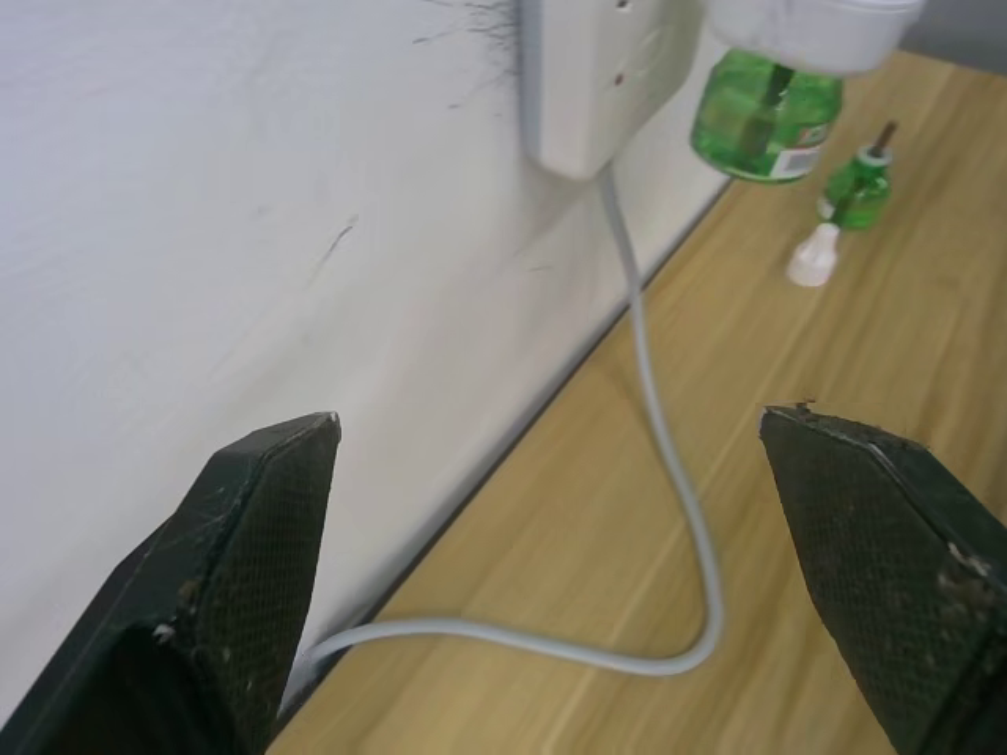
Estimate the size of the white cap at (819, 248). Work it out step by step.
True size: about 4.1 cm
Edge pixels: (802, 284), (831, 225)
Size in pixels = sqrt((831 - 802)^2 + (284 - 225)^2) = 66 px
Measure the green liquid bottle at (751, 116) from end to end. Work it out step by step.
True size: about 4.2 cm
Edge pixels: (702, 102), (826, 139)
Size in pixels = sqrt((826 - 702)^2 + (139 - 102)^2) = 129 px
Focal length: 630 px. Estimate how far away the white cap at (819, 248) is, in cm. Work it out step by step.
Distance = focal length * true size / size in pixels = 630 * 4.1 / 66 = 39.1 cm
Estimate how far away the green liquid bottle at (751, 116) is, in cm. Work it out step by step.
Distance = focal length * true size / size in pixels = 630 * 4.2 / 129 = 20.5 cm
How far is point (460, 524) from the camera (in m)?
0.34
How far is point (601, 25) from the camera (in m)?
0.19
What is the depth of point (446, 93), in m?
0.20
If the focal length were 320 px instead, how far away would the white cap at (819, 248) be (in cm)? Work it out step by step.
Distance = focal length * true size / size in pixels = 320 * 4.1 / 66 = 19.9 cm
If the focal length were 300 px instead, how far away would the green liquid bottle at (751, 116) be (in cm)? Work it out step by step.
Distance = focal length * true size / size in pixels = 300 * 4.2 / 129 = 9.8 cm
